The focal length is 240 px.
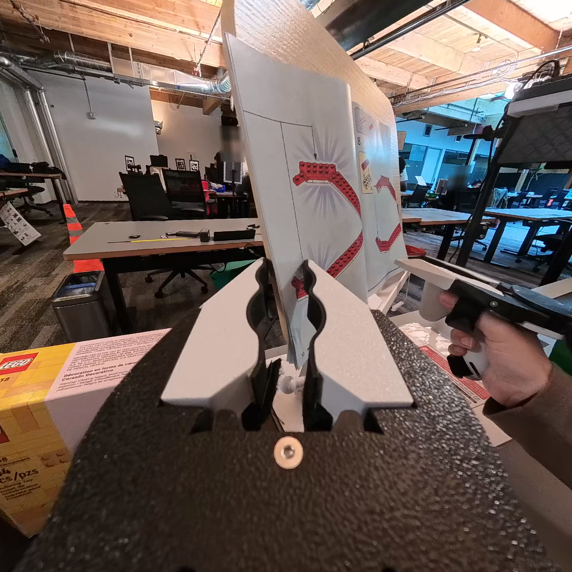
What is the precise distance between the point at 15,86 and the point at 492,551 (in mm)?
8265

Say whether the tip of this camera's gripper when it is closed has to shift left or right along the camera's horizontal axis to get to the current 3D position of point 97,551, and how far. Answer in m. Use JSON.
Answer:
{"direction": "left", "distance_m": 0.030}

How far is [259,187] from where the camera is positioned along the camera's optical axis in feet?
0.39

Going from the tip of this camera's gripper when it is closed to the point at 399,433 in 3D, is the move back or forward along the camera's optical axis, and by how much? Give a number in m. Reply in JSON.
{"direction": "back", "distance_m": 0.096}

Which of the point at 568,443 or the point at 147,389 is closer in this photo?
the point at 147,389

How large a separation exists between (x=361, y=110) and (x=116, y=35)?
6757 mm

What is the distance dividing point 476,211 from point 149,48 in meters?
6.66

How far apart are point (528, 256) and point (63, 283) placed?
559.7 cm

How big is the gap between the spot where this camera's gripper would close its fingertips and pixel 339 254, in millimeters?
49

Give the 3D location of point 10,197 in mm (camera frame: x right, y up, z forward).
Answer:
(-3269, 1052, 2848)

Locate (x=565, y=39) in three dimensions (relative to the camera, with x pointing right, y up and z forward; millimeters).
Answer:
(4801, 4223, 4116)

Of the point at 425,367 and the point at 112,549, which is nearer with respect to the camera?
the point at 112,549

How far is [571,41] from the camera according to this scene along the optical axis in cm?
409.2

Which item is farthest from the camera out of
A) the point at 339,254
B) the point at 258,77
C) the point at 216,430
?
the point at 339,254

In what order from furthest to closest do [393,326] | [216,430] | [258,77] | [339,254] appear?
1. [339,254]
2. [258,77]
3. [393,326]
4. [216,430]

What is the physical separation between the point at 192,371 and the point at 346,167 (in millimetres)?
172

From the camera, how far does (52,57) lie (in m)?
4.42

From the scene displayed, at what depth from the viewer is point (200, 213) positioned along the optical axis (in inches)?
94.72

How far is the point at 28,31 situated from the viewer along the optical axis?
13.677ft

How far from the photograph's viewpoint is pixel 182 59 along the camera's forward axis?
190.03 inches

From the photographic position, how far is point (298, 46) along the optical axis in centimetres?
14.1

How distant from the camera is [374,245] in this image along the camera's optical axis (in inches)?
9.31

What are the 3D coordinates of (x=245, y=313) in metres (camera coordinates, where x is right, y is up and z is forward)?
(-0.016, -0.011, 0.091)

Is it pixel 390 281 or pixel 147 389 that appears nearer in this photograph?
pixel 147 389

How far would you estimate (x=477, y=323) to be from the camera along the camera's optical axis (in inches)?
9.41

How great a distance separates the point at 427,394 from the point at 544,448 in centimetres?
26.0

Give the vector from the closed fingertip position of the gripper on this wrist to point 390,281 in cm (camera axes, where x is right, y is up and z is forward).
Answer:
(11.7, -1.0, 11.8)
